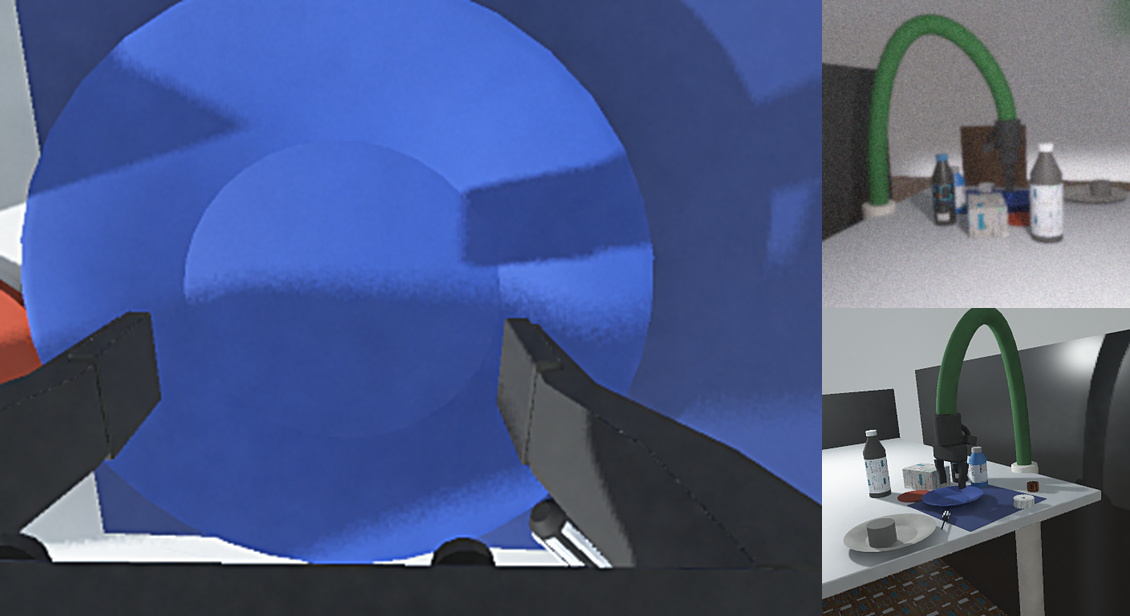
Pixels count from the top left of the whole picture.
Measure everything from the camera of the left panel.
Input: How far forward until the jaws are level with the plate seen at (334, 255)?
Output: 0.041 m
